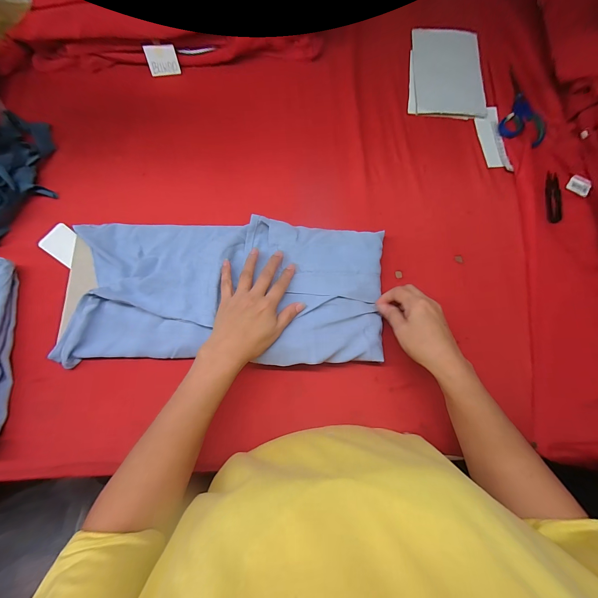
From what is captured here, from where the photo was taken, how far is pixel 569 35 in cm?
49.9

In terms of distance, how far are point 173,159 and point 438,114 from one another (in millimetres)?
474

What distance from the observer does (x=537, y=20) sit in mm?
527

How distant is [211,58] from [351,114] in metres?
0.272

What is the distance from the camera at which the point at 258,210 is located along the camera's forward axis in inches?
17.84

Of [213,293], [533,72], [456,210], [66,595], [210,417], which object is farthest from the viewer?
[533,72]

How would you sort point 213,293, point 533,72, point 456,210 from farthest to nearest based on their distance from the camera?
point 533,72 > point 456,210 > point 213,293

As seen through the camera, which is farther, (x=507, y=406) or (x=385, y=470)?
(x=507, y=406)

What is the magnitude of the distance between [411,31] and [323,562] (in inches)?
31.87

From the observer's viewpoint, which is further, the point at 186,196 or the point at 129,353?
the point at 186,196

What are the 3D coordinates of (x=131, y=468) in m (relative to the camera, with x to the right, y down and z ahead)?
(-0.167, 0.168, 0.274)

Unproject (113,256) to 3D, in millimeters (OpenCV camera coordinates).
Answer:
(-280, -65, 416)

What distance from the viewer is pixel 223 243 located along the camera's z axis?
0.410 metres

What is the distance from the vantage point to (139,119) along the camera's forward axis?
0.483 m

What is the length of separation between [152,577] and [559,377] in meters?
0.529

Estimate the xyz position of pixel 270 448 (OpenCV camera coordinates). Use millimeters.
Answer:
(-33, 169, 312)

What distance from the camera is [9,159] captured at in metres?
0.421

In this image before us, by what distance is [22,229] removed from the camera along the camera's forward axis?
435 mm

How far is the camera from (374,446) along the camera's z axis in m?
0.270

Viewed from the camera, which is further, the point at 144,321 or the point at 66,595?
the point at 144,321

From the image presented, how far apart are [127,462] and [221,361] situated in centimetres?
13.2

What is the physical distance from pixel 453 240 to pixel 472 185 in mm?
112

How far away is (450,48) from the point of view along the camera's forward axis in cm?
53.5
